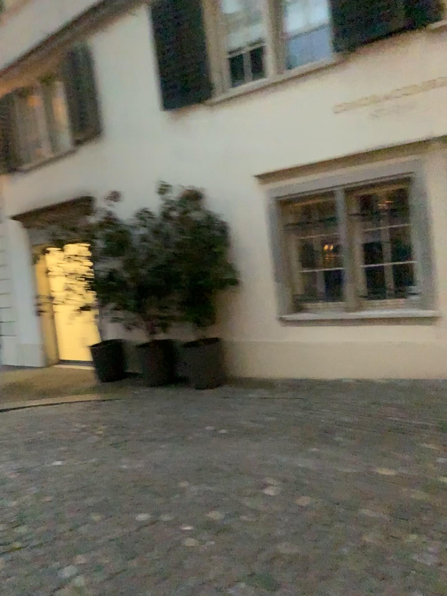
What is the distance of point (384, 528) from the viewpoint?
8.03ft

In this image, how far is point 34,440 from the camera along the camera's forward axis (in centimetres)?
461

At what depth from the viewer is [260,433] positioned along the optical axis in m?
4.03

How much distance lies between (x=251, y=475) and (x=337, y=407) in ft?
4.93

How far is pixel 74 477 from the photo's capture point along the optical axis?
3.62 metres

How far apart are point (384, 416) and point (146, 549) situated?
7.65ft

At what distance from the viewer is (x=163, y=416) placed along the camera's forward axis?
482 centimetres

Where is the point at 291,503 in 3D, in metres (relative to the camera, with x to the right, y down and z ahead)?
(0.39, 1.21, 2.82)

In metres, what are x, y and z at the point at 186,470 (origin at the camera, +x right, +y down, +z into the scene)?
(-0.25, 1.25, 3.46)

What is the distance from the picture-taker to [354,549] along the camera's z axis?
2.31 metres

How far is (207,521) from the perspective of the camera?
2732mm

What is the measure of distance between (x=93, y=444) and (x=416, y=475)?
8.65 feet

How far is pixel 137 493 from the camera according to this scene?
3203mm

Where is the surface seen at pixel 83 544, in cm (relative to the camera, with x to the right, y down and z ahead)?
(-74, 136, 265)

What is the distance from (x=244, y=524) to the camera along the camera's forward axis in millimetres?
2660
